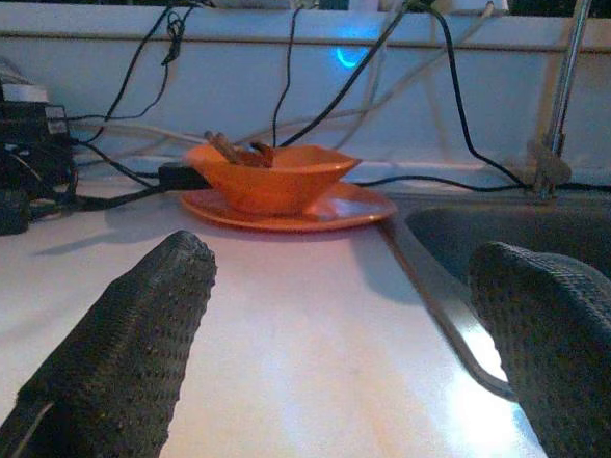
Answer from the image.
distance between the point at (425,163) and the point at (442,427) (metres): 0.51
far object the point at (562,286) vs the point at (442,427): point at (442,427)
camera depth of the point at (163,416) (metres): 0.07
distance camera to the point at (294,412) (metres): 0.17
